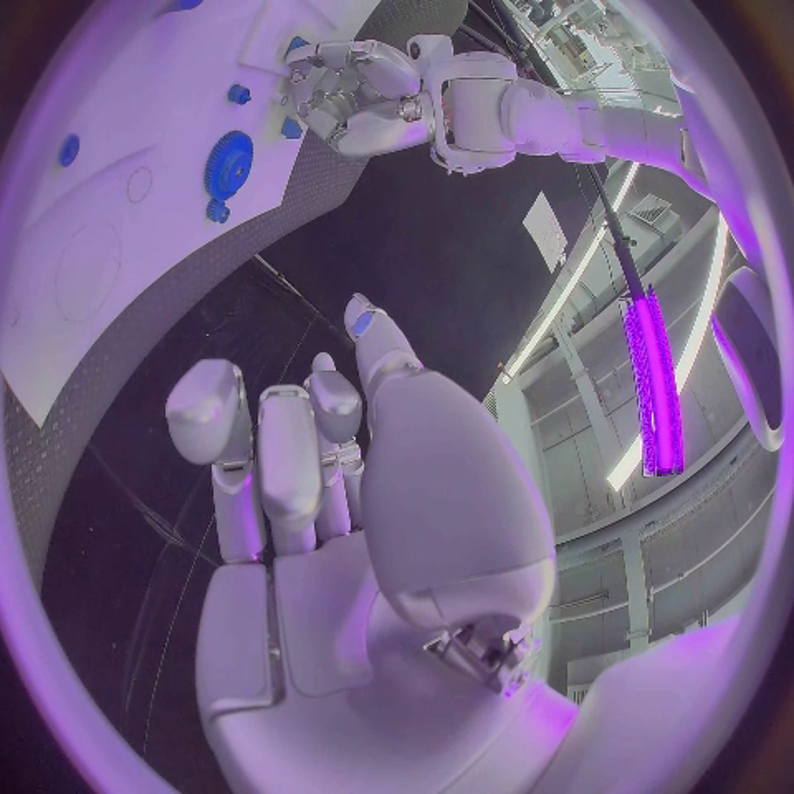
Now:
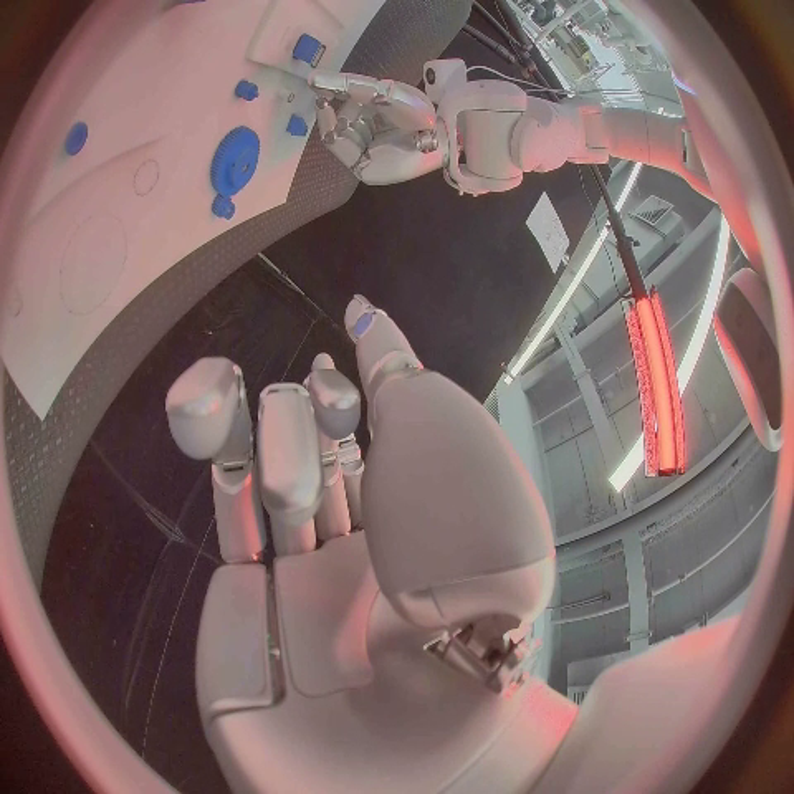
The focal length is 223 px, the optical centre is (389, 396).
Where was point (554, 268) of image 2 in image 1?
[552, 268]
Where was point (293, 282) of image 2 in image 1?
[290, 283]
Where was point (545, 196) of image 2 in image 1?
[542, 195]
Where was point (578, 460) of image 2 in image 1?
[576, 459]
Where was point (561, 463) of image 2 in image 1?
[560, 462]
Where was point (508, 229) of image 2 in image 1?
[505, 228]
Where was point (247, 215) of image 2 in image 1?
[242, 219]
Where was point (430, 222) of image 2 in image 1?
[427, 222]
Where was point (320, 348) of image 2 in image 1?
[319, 348]
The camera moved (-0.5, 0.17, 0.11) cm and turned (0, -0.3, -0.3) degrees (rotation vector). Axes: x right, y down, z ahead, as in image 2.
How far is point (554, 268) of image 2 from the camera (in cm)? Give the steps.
Match in image 1: (552, 268)
Lens distortion: too large to triangulate
Depth by eye ≈ 98.2 cm
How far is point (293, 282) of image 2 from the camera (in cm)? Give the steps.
Match in image 1: (290, 283)
Lens distortion: too large to triangulate
Depth by eye ≈ 90.6 cm
